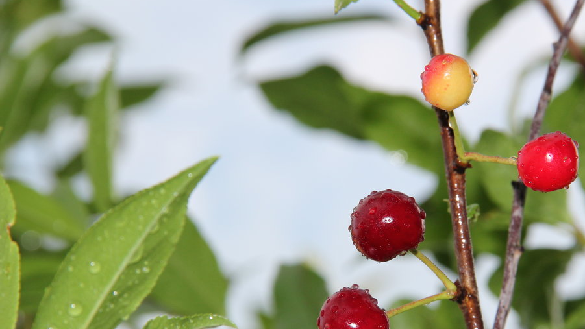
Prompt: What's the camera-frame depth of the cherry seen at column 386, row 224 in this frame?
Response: The depth is 9 inches.

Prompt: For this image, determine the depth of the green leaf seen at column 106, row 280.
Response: I'd estimate 9 inches.

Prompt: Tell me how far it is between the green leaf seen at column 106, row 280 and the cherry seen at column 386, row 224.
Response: The distance is about 2 inches.

